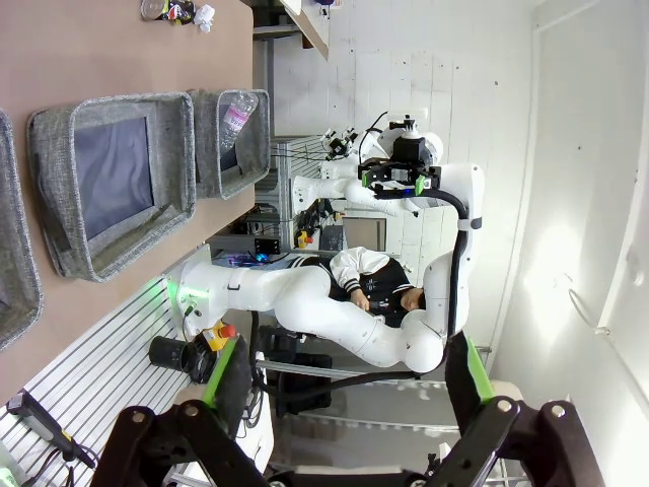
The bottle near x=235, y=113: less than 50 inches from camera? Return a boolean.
true
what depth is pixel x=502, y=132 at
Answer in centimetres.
I'd say 297 centimetres.
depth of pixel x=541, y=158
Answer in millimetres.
Maybe 2766 millimetres.
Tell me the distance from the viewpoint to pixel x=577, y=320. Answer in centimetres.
207 centimetres.
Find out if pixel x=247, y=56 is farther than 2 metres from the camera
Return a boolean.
false
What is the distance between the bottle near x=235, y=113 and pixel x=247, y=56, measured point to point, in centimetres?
roughly 33 centimetres
